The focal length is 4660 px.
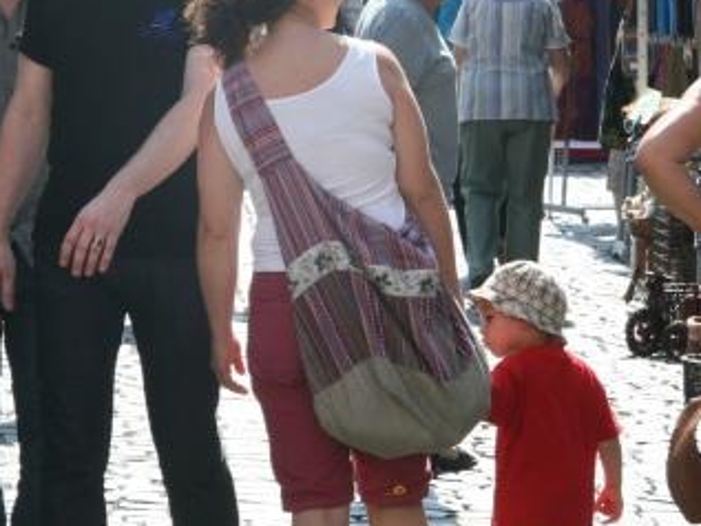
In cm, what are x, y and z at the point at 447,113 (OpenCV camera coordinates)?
(37, -57, 1788)

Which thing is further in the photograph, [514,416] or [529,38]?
[529,38]

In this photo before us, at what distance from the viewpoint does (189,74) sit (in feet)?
32.5

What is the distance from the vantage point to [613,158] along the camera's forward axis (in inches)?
1034

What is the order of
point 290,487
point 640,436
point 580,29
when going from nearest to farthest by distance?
1. point 290,487
2. point 640,436
3. point 580,29

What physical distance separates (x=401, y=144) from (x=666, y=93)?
44.1 ft

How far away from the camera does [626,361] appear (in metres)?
19.0

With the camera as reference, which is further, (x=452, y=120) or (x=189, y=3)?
(x=452, y=120)

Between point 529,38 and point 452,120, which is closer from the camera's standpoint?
point 452,120

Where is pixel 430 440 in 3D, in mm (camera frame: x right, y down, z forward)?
(159, 355, 9305)

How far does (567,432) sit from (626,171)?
1491 centimetres

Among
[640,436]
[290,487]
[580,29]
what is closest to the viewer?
[290,487]

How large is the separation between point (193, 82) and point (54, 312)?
63cm

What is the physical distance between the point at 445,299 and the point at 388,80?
46 cm

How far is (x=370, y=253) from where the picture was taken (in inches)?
365

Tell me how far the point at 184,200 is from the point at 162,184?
0.10 m

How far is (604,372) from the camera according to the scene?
1858 cm

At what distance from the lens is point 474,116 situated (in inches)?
849

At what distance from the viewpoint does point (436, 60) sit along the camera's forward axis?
17.9 meters

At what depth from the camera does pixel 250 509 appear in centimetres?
1372

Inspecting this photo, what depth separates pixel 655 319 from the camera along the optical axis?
18930 millimetres

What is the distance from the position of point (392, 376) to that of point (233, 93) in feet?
2.21

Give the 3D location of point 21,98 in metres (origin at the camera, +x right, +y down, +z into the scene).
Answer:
(-0.72, -0.36, 10.20)
